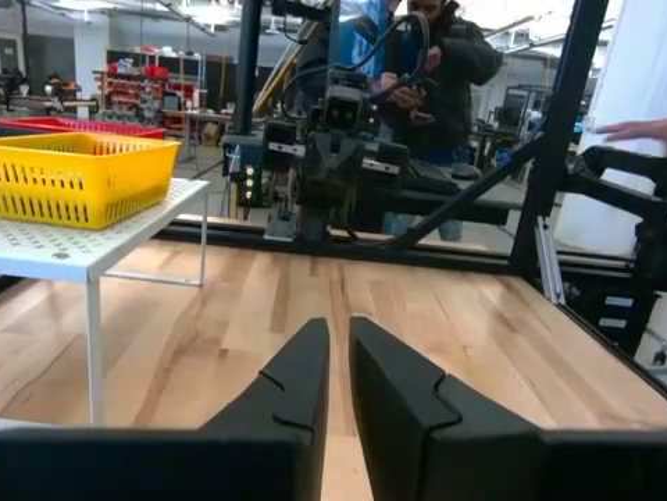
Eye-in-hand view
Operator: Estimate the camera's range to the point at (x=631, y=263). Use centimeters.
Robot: In camera coordinates, the point at (x=631, y=263) has a depth of 86.3 cm.
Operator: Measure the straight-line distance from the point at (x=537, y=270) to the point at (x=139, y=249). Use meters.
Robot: Between the point at (x=537, y=270) and the point at (x=139, y=249), the distance is 0.649 m.
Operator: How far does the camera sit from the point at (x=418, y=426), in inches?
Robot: Looking through the camera, the point at (x=418, y=426) is about 2.5 in away.
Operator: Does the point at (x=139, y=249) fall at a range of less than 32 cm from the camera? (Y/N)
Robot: N
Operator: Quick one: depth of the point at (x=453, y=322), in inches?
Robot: The distance from the camera to the point at (x=453, y=322) is 22.9 in.
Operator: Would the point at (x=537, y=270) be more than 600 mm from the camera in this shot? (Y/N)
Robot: Y
